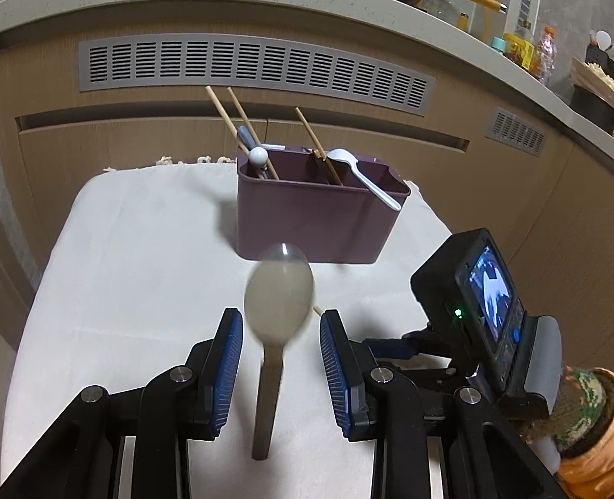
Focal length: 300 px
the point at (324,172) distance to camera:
35 centimeters.
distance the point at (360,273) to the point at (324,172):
13 centimeters.
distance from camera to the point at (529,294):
79 centimeters.
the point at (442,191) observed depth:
65 centimeters.
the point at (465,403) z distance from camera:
7 centimeters.
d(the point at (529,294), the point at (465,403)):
101 centimeters.
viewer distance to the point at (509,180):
69 centimeters.
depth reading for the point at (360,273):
36 centimeters.
